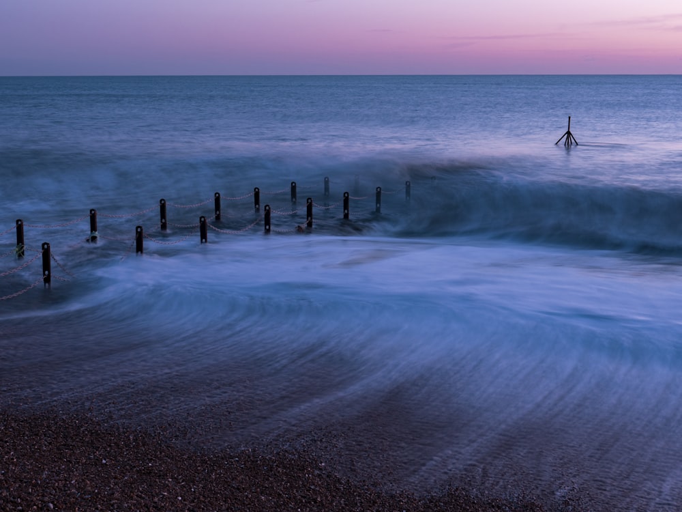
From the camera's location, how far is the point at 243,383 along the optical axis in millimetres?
8062

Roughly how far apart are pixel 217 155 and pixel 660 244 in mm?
23325

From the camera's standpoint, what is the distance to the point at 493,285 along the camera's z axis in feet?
42.2

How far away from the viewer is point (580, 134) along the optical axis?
5222cm

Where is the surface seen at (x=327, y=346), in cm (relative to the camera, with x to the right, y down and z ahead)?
(-19, 125, 956)

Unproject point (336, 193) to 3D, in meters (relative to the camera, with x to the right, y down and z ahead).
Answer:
(-0.17, -2.40, 26.64)

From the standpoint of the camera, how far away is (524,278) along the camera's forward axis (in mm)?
13602

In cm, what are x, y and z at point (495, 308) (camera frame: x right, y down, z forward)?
(250, 86, 1123)

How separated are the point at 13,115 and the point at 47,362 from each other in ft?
211

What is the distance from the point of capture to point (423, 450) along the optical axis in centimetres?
658

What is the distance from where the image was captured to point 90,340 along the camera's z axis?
31.2ft

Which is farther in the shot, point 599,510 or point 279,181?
point 279,181

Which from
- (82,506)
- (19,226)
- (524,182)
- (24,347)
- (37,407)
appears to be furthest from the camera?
(524,182)

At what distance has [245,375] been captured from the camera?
8328mm

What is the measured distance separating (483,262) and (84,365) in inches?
373

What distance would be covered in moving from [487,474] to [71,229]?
594 inches

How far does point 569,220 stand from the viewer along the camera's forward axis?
22.1m

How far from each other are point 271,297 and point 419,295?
2.53 m

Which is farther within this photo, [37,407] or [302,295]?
[302,295]

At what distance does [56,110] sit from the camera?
242 feet

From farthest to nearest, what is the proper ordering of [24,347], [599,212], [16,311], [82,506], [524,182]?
[524,182]
[599,212]
[16,311]
[24,347]
[82,506]

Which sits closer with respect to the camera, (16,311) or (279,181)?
(16,311)

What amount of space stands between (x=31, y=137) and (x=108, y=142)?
571 cm
